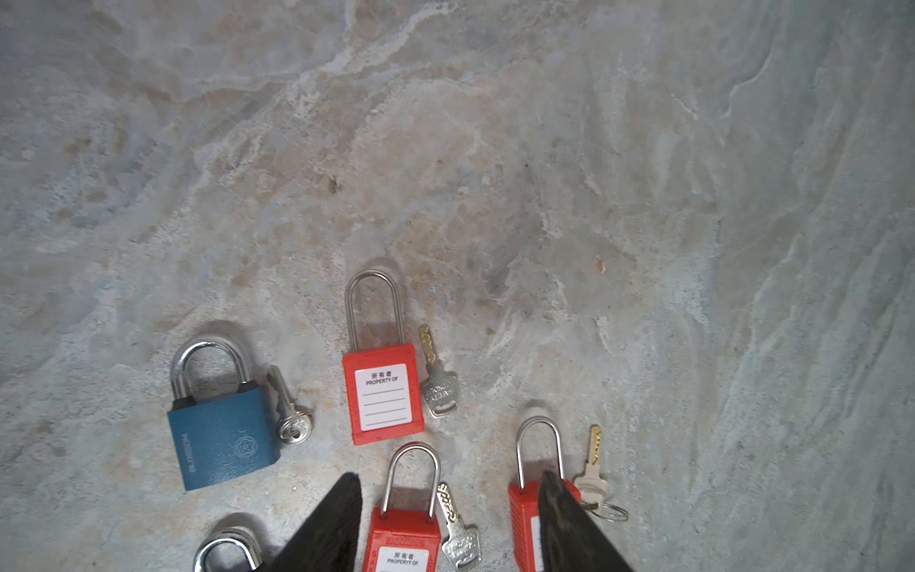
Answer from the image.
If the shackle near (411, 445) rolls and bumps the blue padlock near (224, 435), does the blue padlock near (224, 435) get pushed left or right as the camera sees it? left
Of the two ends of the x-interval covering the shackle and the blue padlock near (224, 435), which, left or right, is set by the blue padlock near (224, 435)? left
